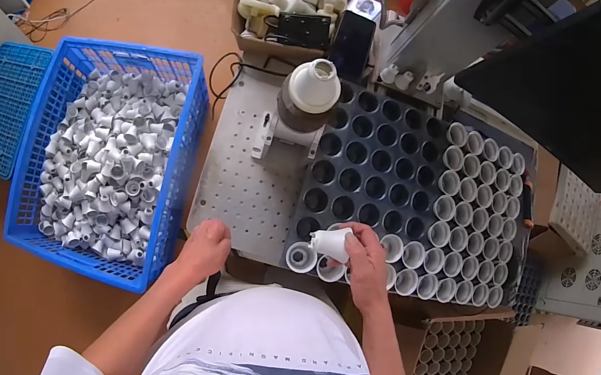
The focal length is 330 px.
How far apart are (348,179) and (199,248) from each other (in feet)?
1.04

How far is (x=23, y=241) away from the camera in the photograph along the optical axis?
84.9 cm

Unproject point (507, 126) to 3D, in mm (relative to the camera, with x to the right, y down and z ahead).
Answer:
(593, -159, 771)

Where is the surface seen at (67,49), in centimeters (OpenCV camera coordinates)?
(-90.4, -53.8, 94.3)

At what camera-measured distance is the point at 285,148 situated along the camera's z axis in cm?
63.9

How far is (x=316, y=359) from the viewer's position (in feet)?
0.98

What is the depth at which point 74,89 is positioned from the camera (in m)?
1.14

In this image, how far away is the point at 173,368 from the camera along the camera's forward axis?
0.829ft

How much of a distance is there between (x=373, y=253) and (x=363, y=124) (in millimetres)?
294

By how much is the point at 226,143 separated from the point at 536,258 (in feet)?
6.17

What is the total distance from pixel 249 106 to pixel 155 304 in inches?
16.51

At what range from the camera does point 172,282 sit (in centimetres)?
40.1

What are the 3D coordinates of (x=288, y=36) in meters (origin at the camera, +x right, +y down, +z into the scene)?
(-0.018, -0.292, 0.579)

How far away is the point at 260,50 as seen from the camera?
2.096ft

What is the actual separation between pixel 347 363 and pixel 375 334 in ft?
0.43

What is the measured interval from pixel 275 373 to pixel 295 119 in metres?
0.31

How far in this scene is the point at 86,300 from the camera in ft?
3.21

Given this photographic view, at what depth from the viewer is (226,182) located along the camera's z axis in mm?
612
